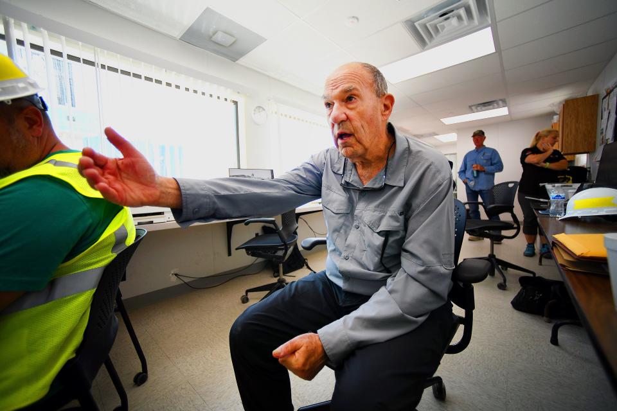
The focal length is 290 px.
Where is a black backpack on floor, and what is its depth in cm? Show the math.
Position in the image: (544, 298)
Edge pixels: (520, 290), (575, 309)
Size in the image = √((575 − 520)² + (309 − 290)²) = 58 px
Real size ≈ 40.1 cm
Depth = focal length × real size / size in the image = 290 × 40.1 / 58 = 200.5 cm
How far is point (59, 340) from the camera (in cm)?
102.2
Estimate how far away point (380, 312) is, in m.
1.05
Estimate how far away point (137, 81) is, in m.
2.48
